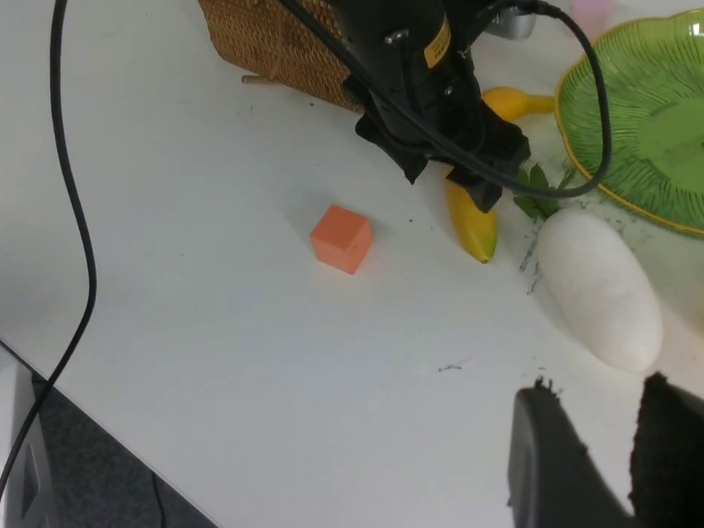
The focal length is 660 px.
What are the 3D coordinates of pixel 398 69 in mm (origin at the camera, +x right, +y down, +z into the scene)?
(26, -108, 371)

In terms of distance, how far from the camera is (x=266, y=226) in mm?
588

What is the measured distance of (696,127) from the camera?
0.58m

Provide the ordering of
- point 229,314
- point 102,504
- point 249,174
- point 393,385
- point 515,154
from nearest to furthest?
point 515,154
point 393,385
point 229,314
point 249,174
point 102,504

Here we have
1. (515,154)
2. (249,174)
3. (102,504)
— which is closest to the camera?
(515,154)

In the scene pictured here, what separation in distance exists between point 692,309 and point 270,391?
0.31m

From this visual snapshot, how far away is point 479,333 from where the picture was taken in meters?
0.50

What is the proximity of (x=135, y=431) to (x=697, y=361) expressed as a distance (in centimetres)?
40.4

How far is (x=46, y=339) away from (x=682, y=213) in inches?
20.57

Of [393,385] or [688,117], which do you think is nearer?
[393,385]

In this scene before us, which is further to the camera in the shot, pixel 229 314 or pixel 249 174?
pixel 249 174

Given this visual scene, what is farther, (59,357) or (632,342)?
(59,357)

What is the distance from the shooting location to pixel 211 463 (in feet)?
1.55

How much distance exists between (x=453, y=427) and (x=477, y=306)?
0.10 metres

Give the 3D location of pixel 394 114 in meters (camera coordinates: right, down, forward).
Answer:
(0.025, -0.090, 0.404)

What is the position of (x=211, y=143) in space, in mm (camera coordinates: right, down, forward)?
(-139, -119, 658)

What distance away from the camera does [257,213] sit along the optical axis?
597 mm

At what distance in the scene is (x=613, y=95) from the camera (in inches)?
23.54

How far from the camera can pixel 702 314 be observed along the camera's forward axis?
48.1 cm

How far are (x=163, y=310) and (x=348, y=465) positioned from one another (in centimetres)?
20.8

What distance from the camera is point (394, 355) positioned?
49.8cm

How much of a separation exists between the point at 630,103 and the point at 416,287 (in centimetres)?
25.7

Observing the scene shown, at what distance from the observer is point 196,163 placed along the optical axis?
645 millimetres
